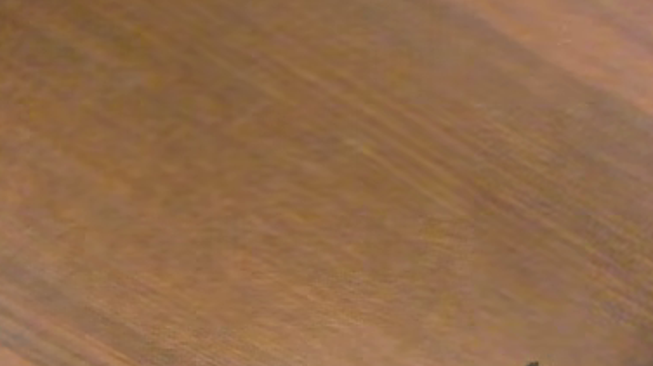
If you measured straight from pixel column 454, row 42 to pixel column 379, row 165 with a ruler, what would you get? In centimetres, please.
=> about 8.4 centimetres
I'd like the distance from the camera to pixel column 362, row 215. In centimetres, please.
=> about 29.1 centimetres
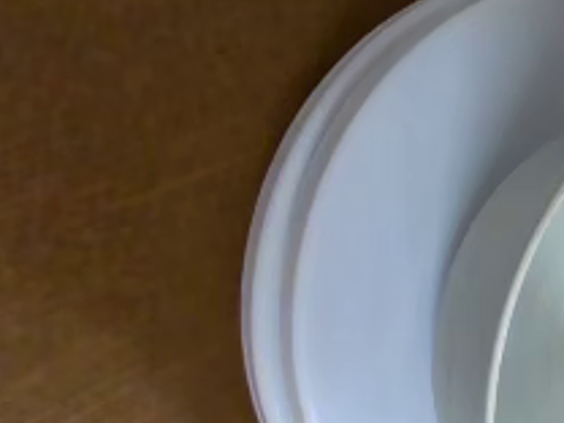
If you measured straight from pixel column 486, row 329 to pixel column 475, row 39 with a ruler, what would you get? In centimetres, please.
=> about 6.8 centimetres
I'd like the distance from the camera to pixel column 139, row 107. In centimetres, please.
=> about 19.6 centimetres
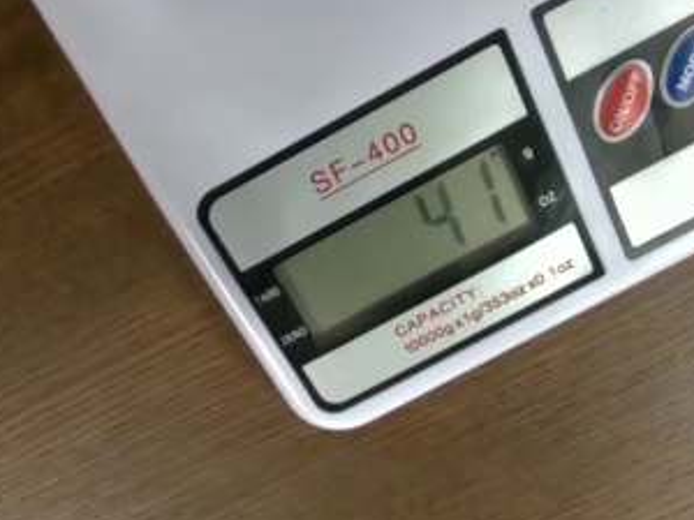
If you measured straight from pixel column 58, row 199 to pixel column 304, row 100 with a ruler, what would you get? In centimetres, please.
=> about 6.4 centimetres
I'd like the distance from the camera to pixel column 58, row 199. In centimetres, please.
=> about 17.0 centimetres
